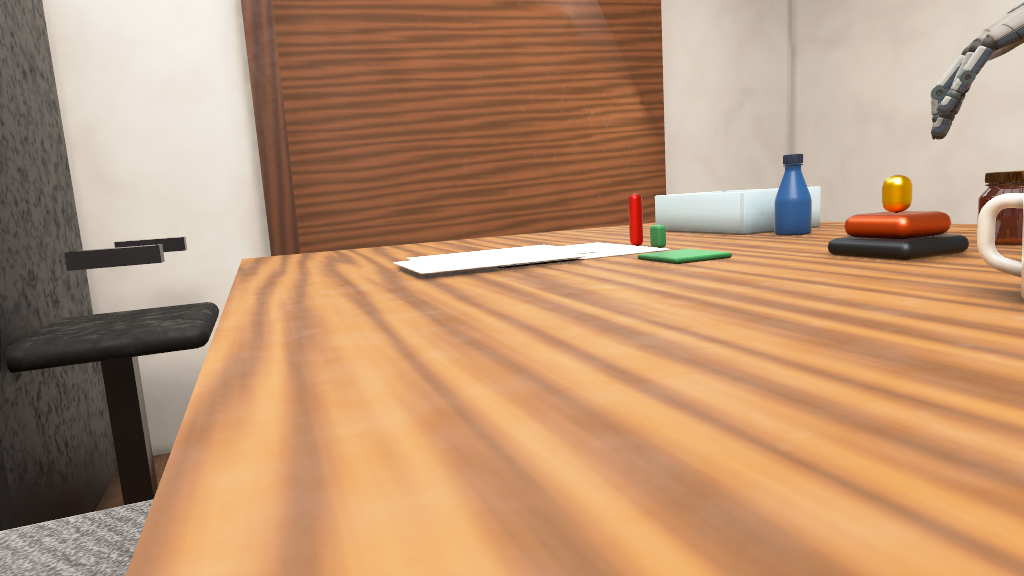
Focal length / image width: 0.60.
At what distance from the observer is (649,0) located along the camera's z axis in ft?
11.778

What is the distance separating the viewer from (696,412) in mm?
270

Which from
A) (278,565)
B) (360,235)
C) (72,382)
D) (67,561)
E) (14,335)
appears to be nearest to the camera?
(278,565)

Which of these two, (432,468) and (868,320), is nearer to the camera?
(432,468)

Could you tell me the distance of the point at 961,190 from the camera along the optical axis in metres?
3.244

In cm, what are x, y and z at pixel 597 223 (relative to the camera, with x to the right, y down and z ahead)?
(49.8, -37.6, 362.5)

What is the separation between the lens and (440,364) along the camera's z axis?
0.377 meters

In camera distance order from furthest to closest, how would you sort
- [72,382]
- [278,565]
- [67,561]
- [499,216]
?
[499,216] > [72,382] > [67,561] > [278,565]

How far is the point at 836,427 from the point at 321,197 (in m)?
3.025

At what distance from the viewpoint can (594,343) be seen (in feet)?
1.327

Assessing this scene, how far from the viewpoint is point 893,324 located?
405 mm

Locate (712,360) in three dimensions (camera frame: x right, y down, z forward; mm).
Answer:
(112, 41, 348)

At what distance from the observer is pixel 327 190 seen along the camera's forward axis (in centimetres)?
304.2

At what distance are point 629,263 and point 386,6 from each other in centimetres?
271.0

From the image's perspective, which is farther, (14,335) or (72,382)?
(72,382)

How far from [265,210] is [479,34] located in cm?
159.0

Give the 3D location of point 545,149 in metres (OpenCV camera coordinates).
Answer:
(0.186, -0.769, 3.450)

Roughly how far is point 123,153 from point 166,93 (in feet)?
0.817

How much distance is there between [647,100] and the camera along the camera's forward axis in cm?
365.9

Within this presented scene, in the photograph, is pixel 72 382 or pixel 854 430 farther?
pixel 72 382

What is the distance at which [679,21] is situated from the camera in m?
3.796

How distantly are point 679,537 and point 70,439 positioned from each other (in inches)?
78.92

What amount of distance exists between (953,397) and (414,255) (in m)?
0.984
